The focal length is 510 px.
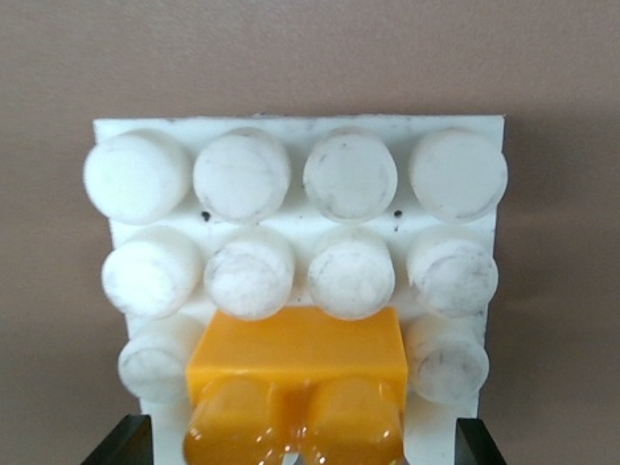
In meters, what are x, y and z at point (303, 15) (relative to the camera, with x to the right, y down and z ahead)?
(-0.002, -0.066, 0.156)

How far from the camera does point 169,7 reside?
0.159m

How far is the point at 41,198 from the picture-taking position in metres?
0.185

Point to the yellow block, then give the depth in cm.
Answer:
(298, 404), 14.1 cm

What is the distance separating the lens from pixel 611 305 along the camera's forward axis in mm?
179

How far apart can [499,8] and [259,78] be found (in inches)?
2.99

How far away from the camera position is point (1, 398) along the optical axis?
216 millimetres

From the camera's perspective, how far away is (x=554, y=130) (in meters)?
0.159

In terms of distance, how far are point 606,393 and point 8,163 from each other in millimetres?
236

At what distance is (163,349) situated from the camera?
0.534 ft

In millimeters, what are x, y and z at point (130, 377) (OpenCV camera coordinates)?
(-57, 46, 165)

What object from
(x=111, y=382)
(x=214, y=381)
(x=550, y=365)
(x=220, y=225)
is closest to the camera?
(x=214, y=381)

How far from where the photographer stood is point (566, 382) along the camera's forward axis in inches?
7.52

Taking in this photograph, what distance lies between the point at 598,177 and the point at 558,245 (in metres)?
0.026

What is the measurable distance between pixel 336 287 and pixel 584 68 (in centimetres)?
10.2

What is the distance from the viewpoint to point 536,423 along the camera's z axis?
7.81 inches

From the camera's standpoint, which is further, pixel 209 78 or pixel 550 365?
pixel 550 365

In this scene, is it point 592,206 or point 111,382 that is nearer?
point 592,206
